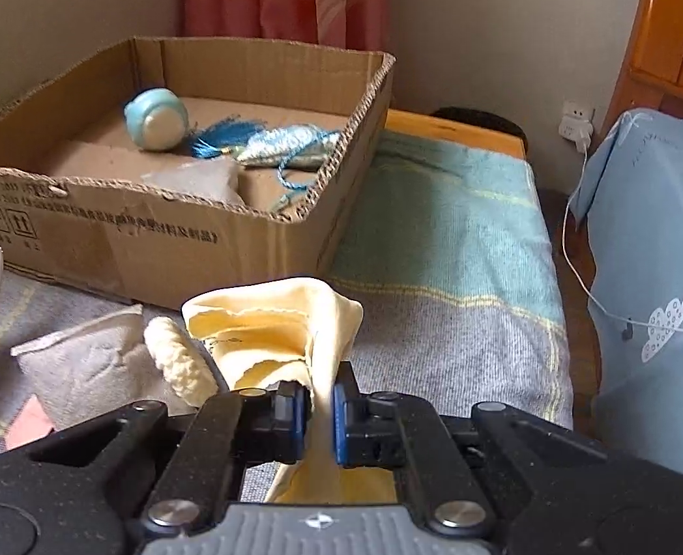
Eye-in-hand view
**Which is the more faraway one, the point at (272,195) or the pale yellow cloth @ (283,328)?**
the point at (272,195)

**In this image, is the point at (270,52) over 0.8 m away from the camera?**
nope

